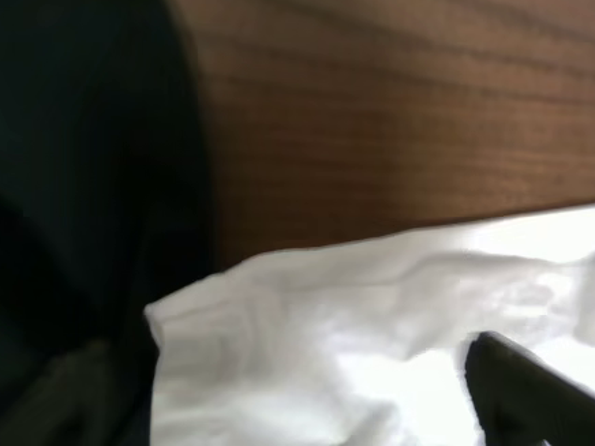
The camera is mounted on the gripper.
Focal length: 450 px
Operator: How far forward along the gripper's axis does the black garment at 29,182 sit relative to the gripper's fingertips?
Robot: 4.7 cm in the pointing direction.
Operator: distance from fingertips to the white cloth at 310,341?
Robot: About 5.3 cm.
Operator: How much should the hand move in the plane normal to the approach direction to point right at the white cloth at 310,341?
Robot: Move 0.8 cm right and 3.4 cm down.
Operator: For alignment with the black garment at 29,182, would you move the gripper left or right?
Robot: I'm going with left.
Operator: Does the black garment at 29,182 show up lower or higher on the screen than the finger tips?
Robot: The black garment at 29,182 is higher in the image.
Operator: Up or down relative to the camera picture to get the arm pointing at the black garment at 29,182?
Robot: I'd say up.
